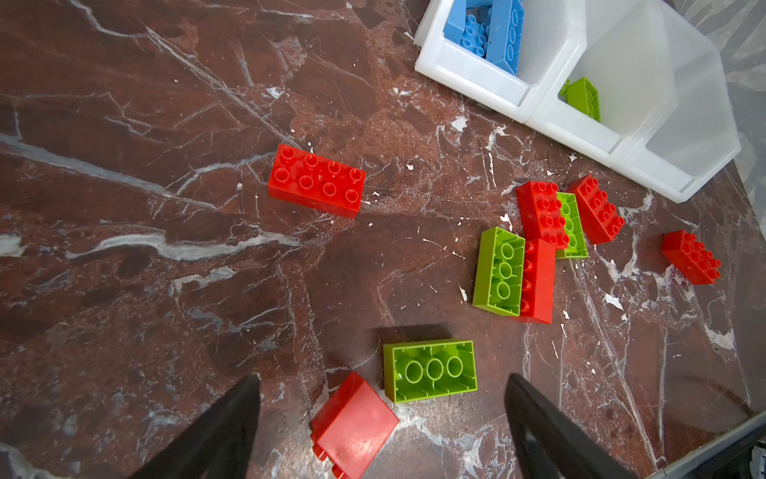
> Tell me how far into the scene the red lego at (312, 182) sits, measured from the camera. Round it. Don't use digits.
seven inches
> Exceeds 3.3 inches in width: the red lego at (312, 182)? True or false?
false
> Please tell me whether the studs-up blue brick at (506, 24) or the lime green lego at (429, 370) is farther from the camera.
the studs-up blue brick
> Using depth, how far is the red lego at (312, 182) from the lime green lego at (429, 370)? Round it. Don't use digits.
six inches
